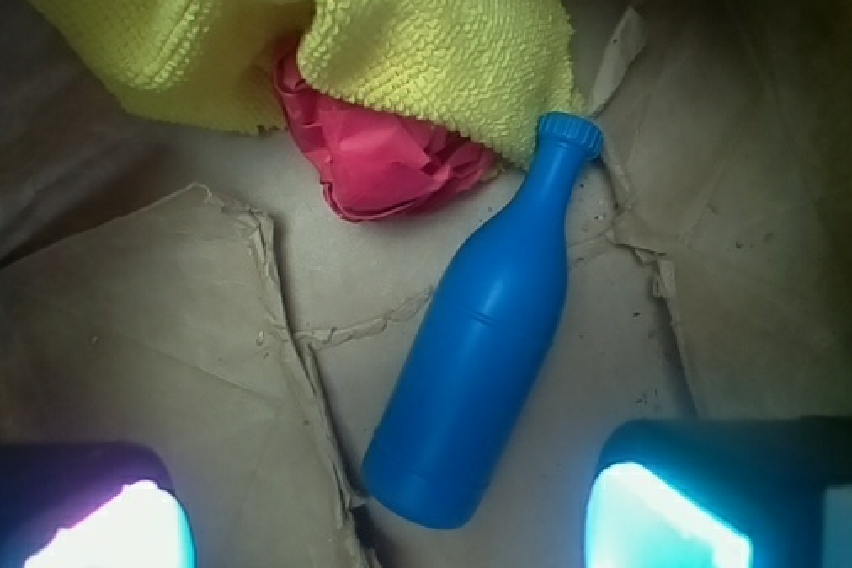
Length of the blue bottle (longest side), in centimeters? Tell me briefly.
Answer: Maybe 11.7 cm.
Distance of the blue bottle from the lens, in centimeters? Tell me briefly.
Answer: Around 14.6 cm.
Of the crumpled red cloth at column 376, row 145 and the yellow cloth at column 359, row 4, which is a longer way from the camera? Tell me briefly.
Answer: The crumpled red cloth is deeper.
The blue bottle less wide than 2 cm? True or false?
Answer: false
